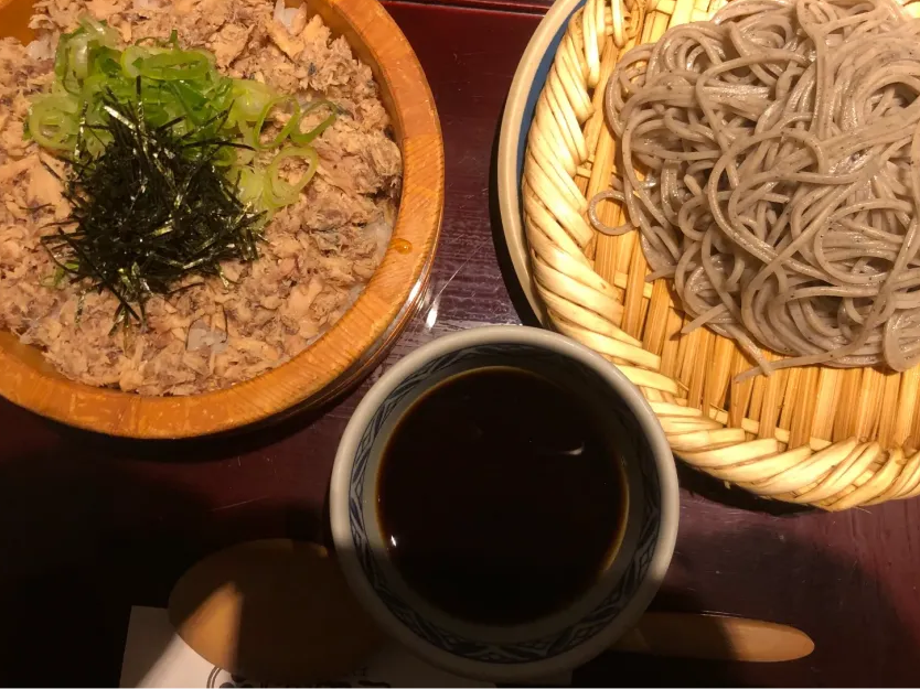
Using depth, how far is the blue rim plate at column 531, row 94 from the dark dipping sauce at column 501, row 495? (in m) 0.119 meters.
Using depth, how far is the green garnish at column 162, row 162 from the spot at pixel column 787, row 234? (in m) 0.184 meters.
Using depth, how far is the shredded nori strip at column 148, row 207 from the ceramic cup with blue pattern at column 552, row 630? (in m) 0.160 meters.
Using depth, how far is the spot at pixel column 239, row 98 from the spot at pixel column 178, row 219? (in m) 0.039 meters.
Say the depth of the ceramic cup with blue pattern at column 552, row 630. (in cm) 18.9 centimeters.
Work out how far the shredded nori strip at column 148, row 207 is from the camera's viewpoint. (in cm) 21.6 centimeters.
